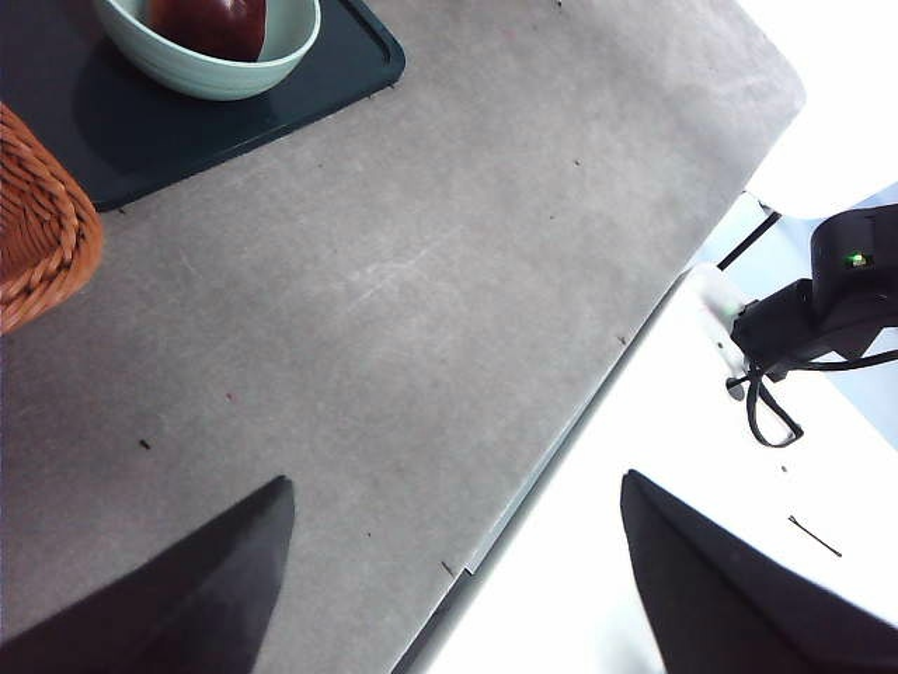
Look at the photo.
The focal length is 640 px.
Q: In comparison with the basket @ <51, 230>, is the bowl @ <201, 76> positioned left or right in the photo?
A: Right
Q: Regarding the picture, is the bowl @ <201, 76> down or up from the basket @ <51, 230>?
A: Up
